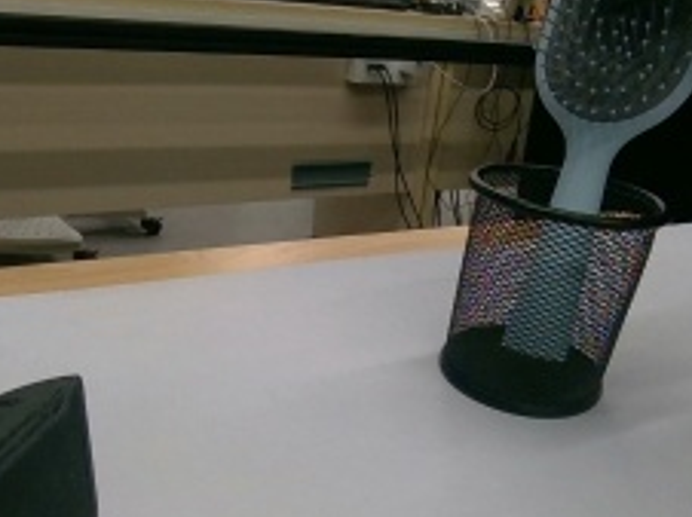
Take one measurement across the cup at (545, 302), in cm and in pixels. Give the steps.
Actual size ~ 9.5 cm
Endpoints: (521, 415), (566, 211)
Apparent size = sqrt((566 - 521)**2 + (415 - 211)**2) = 209 px
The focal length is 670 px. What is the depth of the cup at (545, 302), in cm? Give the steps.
Depth = focal length * actual size / apparent size = 670 * 9.5 / 209 = 30.5 cm
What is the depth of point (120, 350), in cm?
33.1
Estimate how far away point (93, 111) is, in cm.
128.9
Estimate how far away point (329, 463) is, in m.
0.266
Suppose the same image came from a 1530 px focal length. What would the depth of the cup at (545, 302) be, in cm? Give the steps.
Depth = focal length * actual size / apparent size = 1530 * 9.5 / 209 = 69.5 cm
